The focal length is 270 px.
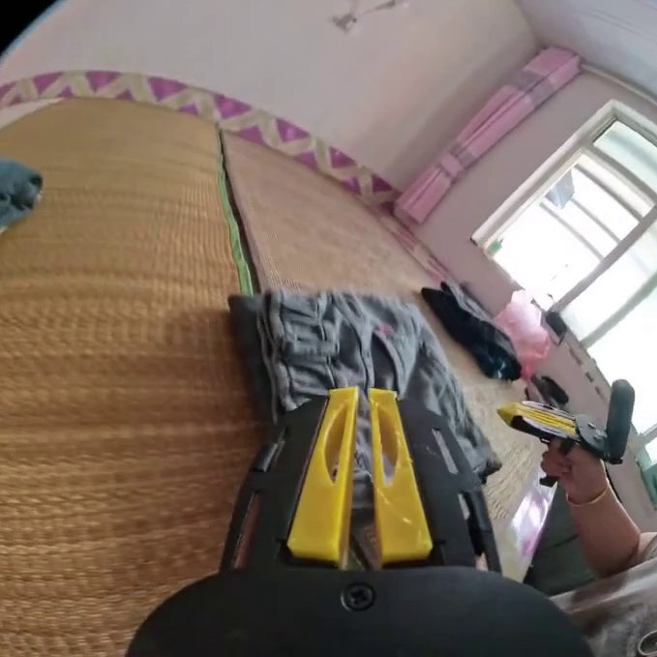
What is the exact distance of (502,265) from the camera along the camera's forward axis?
7.629ft

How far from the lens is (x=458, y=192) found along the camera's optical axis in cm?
260.2

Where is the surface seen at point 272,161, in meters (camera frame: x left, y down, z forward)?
(0.403, -1.147, 1.701)

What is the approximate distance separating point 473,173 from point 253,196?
104.38 inches

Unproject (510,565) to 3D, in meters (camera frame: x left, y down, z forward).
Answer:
(-0.375, 0.482, 0.333)

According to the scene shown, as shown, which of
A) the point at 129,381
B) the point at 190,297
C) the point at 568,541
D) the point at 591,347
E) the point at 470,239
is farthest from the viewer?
the point at 470,239

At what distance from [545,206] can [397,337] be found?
9.658ft

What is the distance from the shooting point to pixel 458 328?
105.4 centimetres

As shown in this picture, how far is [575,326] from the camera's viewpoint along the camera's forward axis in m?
1.801

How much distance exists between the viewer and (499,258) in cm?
239.9

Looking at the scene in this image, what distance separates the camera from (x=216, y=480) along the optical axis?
0.792 ft

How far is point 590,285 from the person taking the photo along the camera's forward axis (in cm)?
171.4

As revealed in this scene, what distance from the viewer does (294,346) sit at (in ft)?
1.077

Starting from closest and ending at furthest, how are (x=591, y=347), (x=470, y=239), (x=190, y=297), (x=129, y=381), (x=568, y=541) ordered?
1. (x=129, y=381)
2. (x=190, y=297)
3. (x=568, y=541)
4. (x=591, y=347)
5. (x=470, y=239)

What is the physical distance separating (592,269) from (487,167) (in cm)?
149.1

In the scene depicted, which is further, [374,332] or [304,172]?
[304,172]

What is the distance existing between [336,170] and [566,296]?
253.2 cm

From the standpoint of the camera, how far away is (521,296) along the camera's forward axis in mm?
1614

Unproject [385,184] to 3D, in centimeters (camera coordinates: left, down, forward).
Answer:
(-59.7, -168.4, 292.3)

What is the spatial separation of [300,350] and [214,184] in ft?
2.650

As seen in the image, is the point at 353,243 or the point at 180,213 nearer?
the point at 180,213

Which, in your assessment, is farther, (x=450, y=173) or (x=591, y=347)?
(x=450, y=173)

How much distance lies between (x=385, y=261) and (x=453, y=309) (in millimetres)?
401
